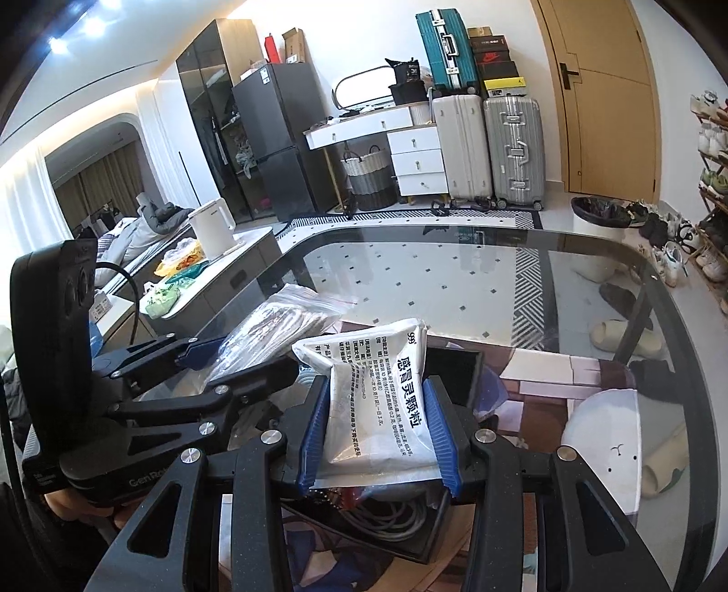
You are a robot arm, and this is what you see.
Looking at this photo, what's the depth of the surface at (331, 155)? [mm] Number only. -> 2008
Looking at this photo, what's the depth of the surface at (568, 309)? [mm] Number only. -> 263
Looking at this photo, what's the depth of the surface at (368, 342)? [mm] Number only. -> 133
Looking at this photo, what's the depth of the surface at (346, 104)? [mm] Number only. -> 1796
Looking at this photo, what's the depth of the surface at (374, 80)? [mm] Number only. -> 1575
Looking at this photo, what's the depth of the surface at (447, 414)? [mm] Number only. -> 92
